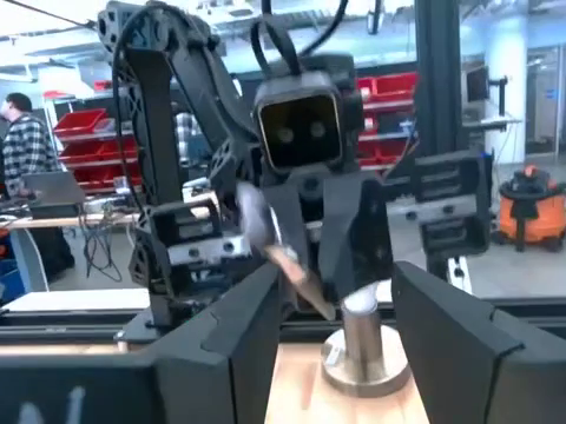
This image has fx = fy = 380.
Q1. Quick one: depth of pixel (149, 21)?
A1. In this image, the depth of pixel (149, 21) is roughly 37.9 centimetres.

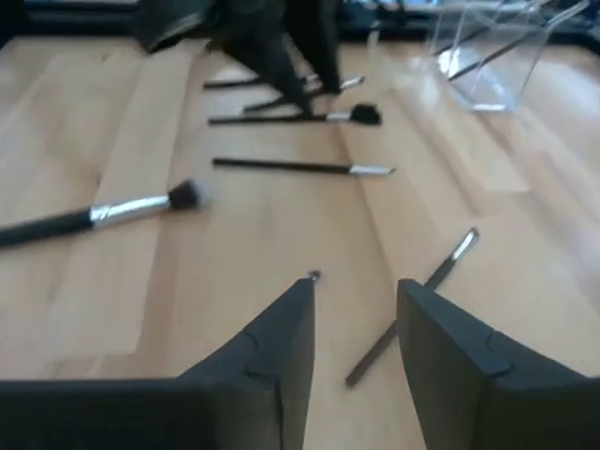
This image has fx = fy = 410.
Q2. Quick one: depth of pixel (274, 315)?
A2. In this image, the depth of pixel (274, 315) is roughly 8.1 centimetres.

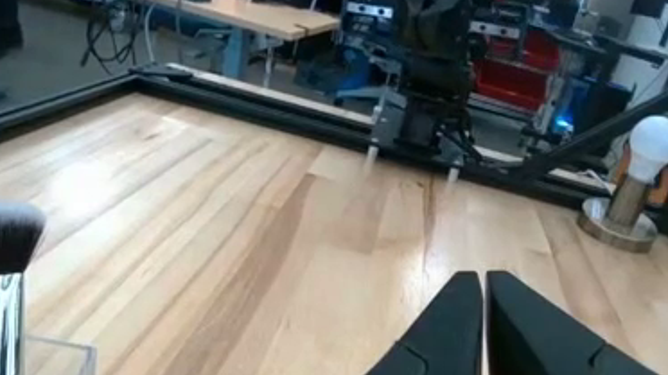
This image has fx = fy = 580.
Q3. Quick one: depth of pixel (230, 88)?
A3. In this image, the depth of pixel (230, 88) is roughly 82.9 centimetres.

